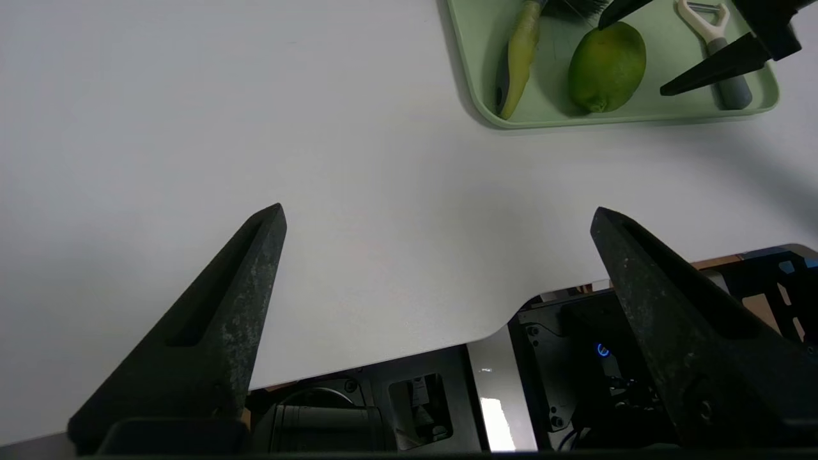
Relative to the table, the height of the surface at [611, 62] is 59mm.
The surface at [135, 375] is 217mm above the table.
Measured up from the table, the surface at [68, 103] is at 0mm.
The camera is 299mm above the table.
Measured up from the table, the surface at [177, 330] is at 210mm.
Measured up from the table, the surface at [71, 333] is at 0mm.
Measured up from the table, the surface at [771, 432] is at 244mm.
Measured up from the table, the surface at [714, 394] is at 233mm.
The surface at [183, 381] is 218mm above the table.
